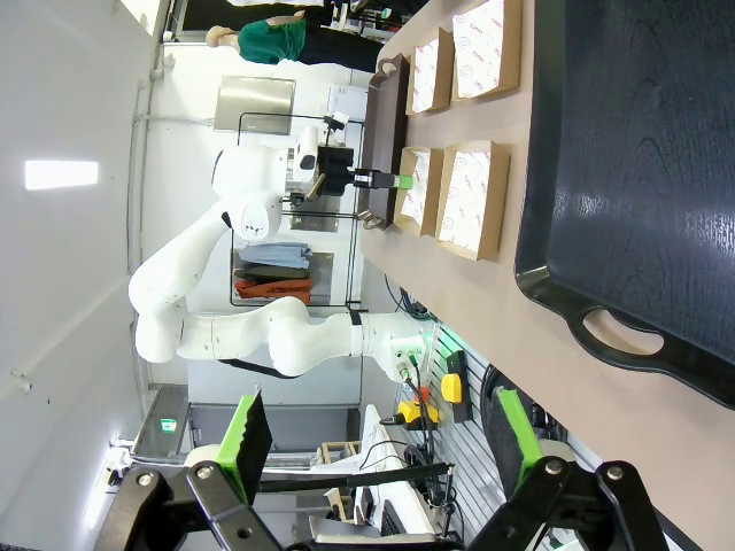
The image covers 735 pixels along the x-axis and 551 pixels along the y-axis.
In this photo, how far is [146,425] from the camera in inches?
146.86

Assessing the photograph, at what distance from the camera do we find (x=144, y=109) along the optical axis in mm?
3552

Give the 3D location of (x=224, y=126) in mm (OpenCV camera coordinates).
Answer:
(-1534, -1640, 3913)

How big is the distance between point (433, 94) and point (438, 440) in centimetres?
75.4

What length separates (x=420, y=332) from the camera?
3.379ft

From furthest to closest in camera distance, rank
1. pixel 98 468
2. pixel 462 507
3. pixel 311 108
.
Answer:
pixel 311 108 → pixel 98 468 → pixel 462 507

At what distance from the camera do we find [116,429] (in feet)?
10.180

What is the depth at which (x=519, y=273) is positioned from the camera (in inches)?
15.51

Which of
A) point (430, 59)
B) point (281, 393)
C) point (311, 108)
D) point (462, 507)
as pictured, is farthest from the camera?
point (281, 393)

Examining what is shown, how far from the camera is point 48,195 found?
6.603ft

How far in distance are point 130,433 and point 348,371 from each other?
98.05 inches

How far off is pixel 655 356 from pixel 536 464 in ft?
0.674

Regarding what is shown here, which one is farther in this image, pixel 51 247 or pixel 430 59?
pixel 51 247

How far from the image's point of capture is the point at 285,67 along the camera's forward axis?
3.917 m

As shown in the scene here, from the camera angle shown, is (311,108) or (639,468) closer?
(639,468)

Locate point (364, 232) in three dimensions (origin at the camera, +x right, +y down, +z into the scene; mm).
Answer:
(-23, -144, 1130)

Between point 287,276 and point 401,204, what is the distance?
353.3cm

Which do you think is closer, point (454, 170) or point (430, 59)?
point (454, 170)

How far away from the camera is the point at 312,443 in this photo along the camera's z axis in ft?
15.654

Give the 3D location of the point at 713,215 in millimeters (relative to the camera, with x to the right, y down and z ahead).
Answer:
(221, -46, 203)

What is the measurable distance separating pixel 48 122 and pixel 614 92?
282.8 centimetres

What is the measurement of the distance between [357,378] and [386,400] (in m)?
1.196

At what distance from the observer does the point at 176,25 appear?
3.624 meters
